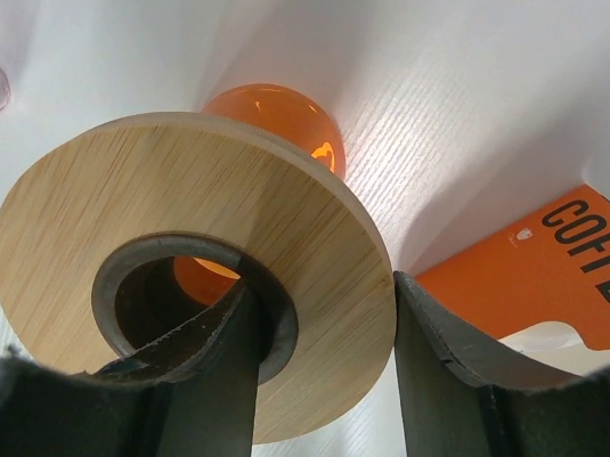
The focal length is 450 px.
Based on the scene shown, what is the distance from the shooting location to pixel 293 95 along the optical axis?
0.24 meters

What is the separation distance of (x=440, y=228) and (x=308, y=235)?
173 mm

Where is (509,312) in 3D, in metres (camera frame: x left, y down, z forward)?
(-0.096, 0.040, 0.204)

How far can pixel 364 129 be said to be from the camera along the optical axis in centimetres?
24.5

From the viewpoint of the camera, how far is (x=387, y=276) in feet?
0.40

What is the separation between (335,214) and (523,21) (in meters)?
0.17

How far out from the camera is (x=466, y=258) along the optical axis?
26.7cm

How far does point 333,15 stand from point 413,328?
17.2 cm

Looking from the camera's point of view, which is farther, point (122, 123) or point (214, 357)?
point (122, 123)

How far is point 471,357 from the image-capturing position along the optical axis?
74 mm

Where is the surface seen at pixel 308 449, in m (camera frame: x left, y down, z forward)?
(-0.003, 0.189, 0.380)

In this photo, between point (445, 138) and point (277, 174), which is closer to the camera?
point (277, 174)

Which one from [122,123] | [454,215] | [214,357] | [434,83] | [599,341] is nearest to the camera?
[214,357]

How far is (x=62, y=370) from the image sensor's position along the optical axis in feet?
0.51

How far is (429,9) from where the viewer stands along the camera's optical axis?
21.5cm

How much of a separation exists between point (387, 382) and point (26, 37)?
1.033 feet

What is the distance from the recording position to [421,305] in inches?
4.22

